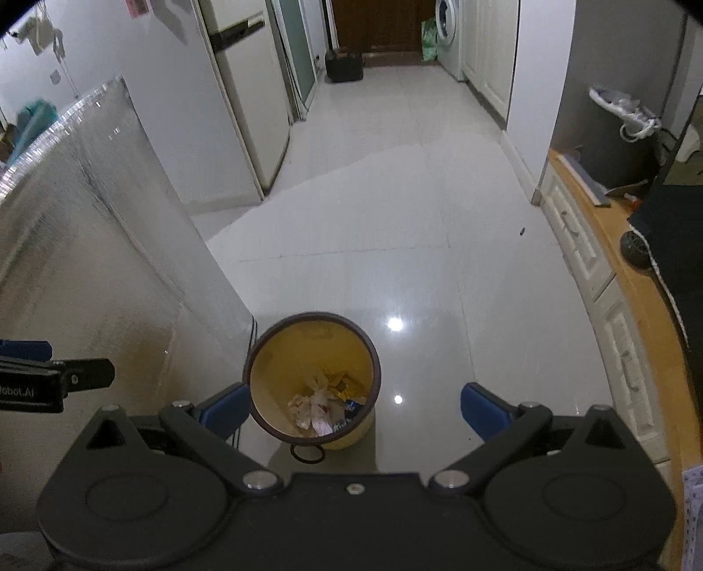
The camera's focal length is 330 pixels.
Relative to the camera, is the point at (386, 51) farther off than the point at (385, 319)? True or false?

true

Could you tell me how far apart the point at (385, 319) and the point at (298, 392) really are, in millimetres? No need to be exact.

~301 millimetres

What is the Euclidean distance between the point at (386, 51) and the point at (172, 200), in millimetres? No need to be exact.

~2692 millimetres

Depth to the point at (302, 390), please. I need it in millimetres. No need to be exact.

~749 millimetres

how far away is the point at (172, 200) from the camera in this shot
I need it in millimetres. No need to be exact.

~500 millimetres

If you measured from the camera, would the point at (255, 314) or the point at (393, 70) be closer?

the point at (255, 314)

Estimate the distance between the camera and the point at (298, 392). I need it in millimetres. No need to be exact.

~742 millimetres

